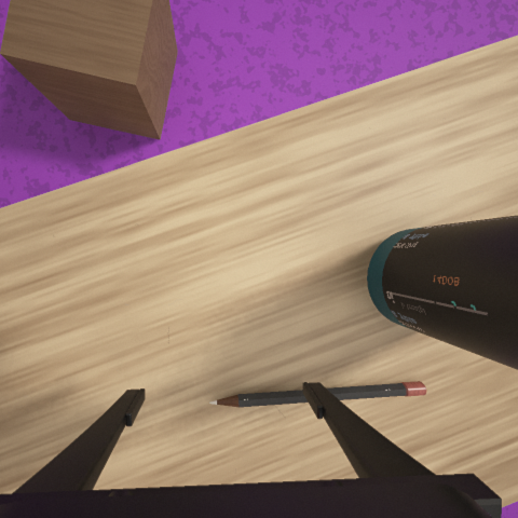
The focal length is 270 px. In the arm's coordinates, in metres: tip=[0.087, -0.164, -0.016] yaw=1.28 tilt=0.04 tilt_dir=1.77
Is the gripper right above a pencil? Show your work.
Pencil: at (339, 392)
Going straight down, the gripper lands at: (219, 334)
Offset right in the picture: about 0.070 m
Offset up in the picture: about -0.035 m
Picture right, in the arm's axes = (cos(yaw), sin(yaw)) = (cos(1.28), sin(1.28)) = (0.287, 0.958)
Picture up, in the arm's axes = (-sin(yaw), cos(yaw)) = (-0.958, 0.287)
Move = offset right * picture right + offset up * picture up = 0.070 * (0.287, 0.958) + (-0.035) * (-0.958, 0.287) = (0.054, 0.057) m
New position = tip + move = (0.087, -0.164) + (0.054, 0.057) = (0.141, -0.107) m
Distance to move = sqrt(0.054^2 + 0.057^2) = 0.079 m
Lined up (within 0.02 m)? 0.079 >= 0.02, so no
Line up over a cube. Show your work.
Cube: at (97, 58)
Going straight down, the gripper lands at: (219, 334)
Offset right in the picture: about -0.046 m
Offset up in the picture: about 0.128 m
Picture right, in the arm's axes = (cos(yaw), sin(yaw)) = (cos(1.28), sin(1.28)) = (0.287, 0.958)
Picture up, in the arm's axes = (-sin(yaw), cos(yaw)) = (-0.958, 0.287)
Move = offset right * picture right + offset up * picture up = -0.046 * (0.287, 0.958) + 0.128 * (-0.958, 0.287) = (-0.136, -0.007) m
New position = tip + move = (0.087, -0.164) + (-0.136, -0.007) = (-0.049, -0.171) m
Distance to move = sqrt((-0.136)^2 + (-0.007)^2) = 0.136 m
Lined up to begin with (within 0.02 m)? 0.136 >= 0.02, so no
